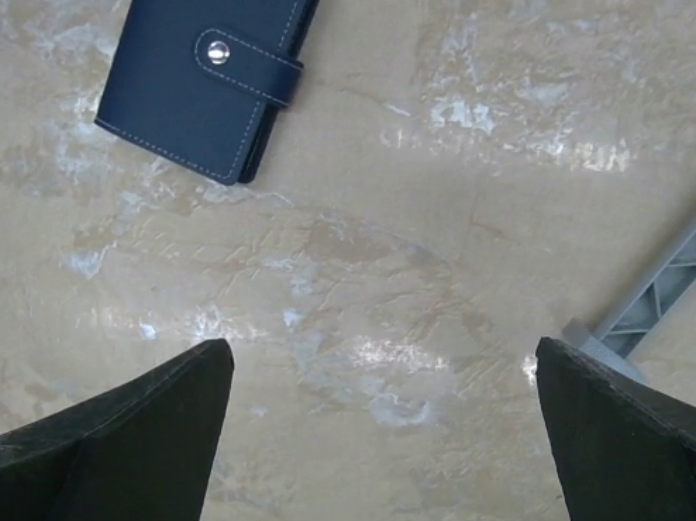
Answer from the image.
the card holder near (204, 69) distance along gripper axis: 6 inches.
the card holder lateral side relative to the gripper: Left.
